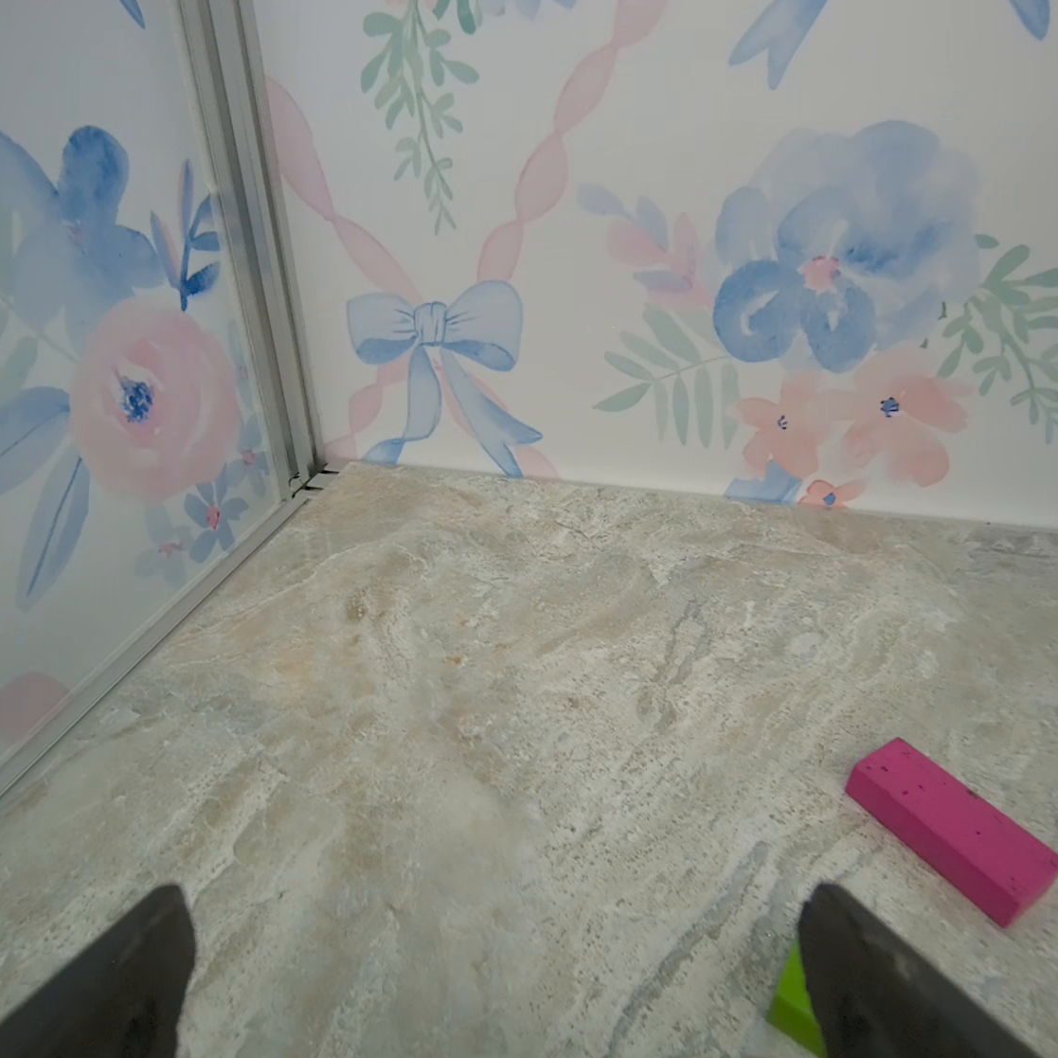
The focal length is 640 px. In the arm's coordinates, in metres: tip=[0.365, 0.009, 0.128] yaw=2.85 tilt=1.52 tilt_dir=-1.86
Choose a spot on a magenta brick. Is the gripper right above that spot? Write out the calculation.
Magenta brick: pixel (953, 831)
Spot straight below the gripper: below the picture
Offset right in the picture: about 0.157 m
Offset up in the picture: about 0.091 m
Picture right, in the arm's axes = (cos(yaw), sin(yaw)) = (cos(2.85), sin(2.85)) = (-0.958, 0.287)
Picture up, in the arm's axes = (-sin(yaw), cos(yaw)) = (-0.287, -0.958)
Move = offset right * picture right + offset up * picture up = 0.157 * (-0.958, 0.287) + 0.091 * (-0.287, -0.958) = (-0.177, -0.042) m
Goal = tip + move = (0.365, 0.009) + (-0.177, -0.042) = (0.188, -0.033) m
Length of the move = sqrt((-0.177)^2 + (-0.042)^2) = 0.182 m
Lined up (within 0.02 m)? 0.182 >= 0.02, so no
